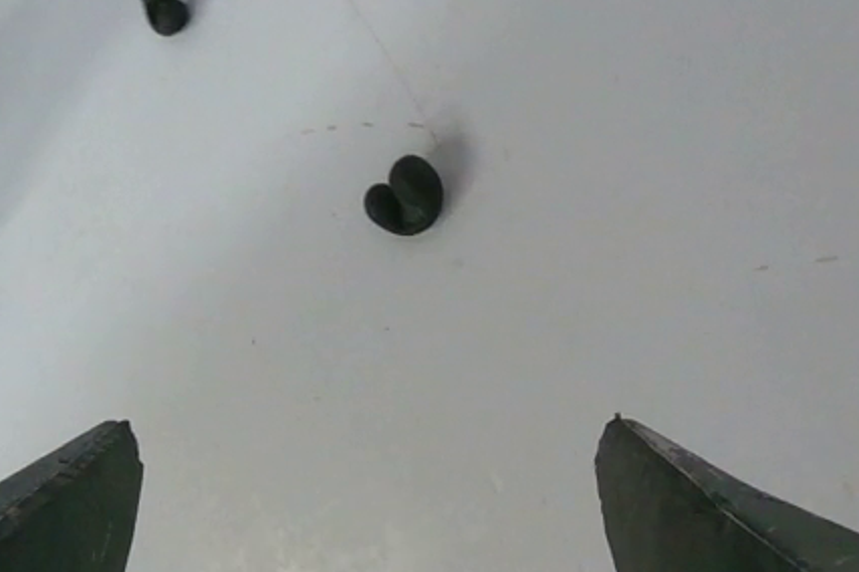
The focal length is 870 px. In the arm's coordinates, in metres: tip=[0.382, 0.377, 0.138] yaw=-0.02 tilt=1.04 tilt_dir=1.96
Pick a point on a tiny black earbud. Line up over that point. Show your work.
Tiny black earbud: at (404, 202)
Where the gripper would land: (605, 404)
Error right in the image ≈ -0.060 m
Error up in the image ≈ 0.062 m
Image right, in the arm's axes = (cos(yaw), sin(yaw)) = (cos(-0.02), sin(-0.02)) = (1.000, -0.020)
Image up, in the arm's axes = (-sin(yaw), cos(yaw)) = (0.020, 1.000)
Move = error right × image right + error up × image up = -0.060 × (1.000, -0.020) + 0.062 × (0.020, 1.000) = (-0.059, 0.063) m
Target = tip + move = (0.382, 0.377) + (-0.059, 0.063) = (0.323, 0.440) m
Distance to move = √((-0.059)² + 0.063²) = 0.086 m
Lined up before moving (within 0.02 m)? 0.086 ≥ 0.02, so no
